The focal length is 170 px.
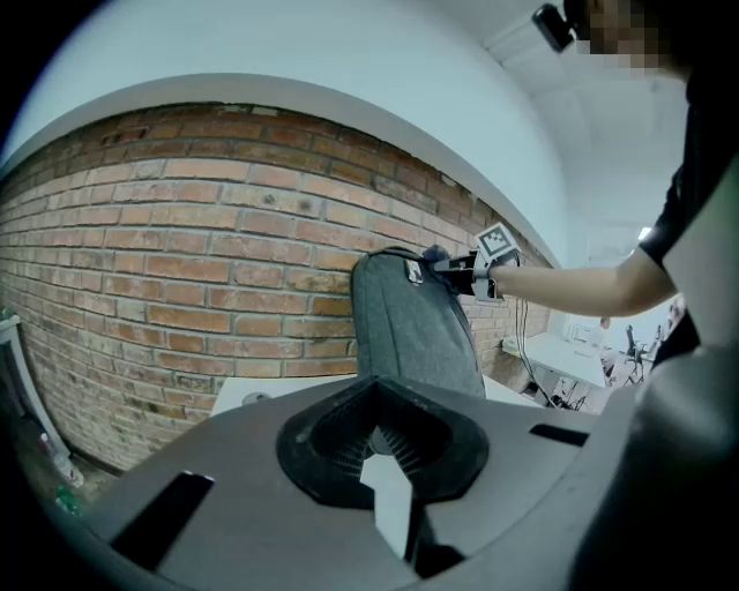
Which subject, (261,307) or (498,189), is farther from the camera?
(498,189)

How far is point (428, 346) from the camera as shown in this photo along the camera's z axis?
0.28m

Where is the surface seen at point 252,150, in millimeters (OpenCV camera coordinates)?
(-284, -338, 292)

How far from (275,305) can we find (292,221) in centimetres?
20.2

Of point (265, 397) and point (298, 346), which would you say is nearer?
point (265, 397)

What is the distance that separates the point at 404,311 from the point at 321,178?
0.37m

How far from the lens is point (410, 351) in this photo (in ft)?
0.88

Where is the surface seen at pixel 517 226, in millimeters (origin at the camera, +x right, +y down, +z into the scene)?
(730, -334, 692)

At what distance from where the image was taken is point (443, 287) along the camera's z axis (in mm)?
420

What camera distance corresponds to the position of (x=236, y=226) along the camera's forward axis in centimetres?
31.5

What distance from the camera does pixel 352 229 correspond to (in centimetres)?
43.1

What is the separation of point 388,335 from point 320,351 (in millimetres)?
245

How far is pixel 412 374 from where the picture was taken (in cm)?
24.6

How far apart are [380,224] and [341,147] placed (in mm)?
239

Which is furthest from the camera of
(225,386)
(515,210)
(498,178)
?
(515,210)

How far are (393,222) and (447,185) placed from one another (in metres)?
0.29

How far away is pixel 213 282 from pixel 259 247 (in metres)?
0.13

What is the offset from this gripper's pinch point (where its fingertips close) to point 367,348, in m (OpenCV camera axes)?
(-0.016, 0.035, 0.160)

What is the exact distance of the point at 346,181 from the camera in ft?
1.32

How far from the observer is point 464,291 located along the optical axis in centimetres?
40.3

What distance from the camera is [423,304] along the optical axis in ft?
1.19

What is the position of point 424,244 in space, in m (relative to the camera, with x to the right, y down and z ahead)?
(0.166, -0.158, 0.535)

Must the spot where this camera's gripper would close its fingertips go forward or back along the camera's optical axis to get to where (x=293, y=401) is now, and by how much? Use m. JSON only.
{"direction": "back", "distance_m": 0.036}

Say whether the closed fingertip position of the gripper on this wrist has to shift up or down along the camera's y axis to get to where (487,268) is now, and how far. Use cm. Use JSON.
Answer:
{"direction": "up", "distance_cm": 10.3}

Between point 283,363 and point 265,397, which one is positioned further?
point 283,363

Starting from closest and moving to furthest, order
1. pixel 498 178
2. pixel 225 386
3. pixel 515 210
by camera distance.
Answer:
pixel 225 386
pixel 498 178
pixel 515 210

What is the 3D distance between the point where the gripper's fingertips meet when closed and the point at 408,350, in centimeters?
17.1
